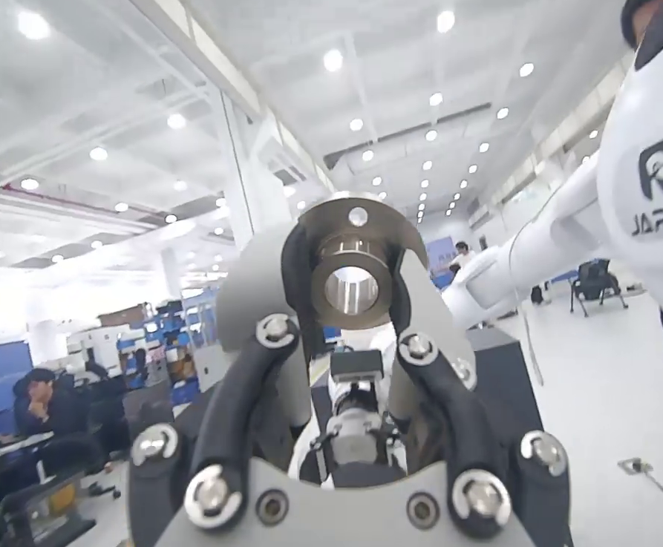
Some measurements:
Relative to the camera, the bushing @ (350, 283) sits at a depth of 0.138 m.
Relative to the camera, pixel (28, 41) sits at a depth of 3.524 m.
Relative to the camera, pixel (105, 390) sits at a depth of 4.166 m.
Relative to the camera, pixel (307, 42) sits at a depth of 4.528 m.
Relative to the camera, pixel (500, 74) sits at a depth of 5.655 m.
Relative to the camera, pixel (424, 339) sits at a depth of 0.087 m.
